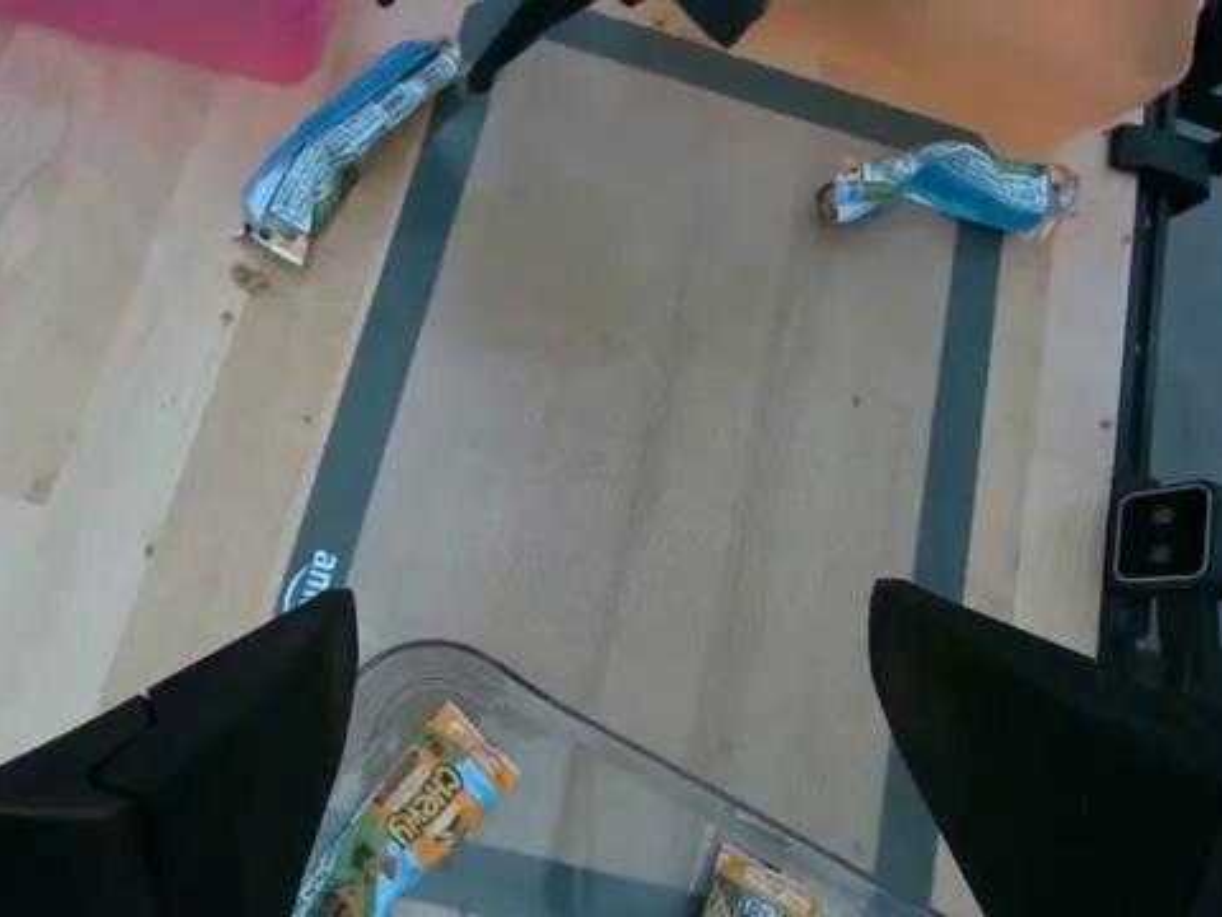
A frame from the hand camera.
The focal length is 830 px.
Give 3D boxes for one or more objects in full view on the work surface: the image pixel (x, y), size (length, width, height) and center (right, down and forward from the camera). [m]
blue snack bar wrapper: [968, 182]; [0.134, 0.040, 0.029]; [0.161, -0.130, 0.425] m

